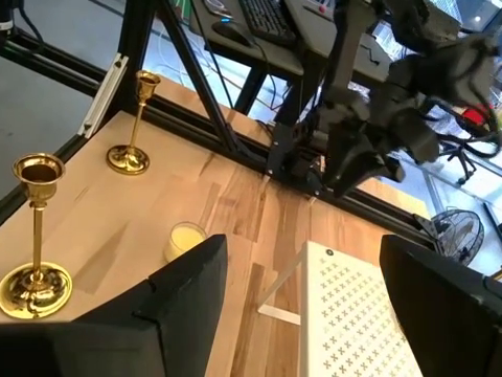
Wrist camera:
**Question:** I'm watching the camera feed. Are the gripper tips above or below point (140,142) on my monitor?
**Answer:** The gripper tips appear below point (140,142) in the picture.

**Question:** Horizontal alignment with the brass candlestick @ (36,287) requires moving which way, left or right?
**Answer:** My answer: left.

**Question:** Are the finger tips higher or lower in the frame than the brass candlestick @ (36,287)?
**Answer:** The finger tips are higher in the frame.

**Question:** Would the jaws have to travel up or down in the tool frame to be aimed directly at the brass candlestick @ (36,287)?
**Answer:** Shift down.

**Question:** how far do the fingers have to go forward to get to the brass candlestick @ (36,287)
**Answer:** Looks like 20.1 cm.

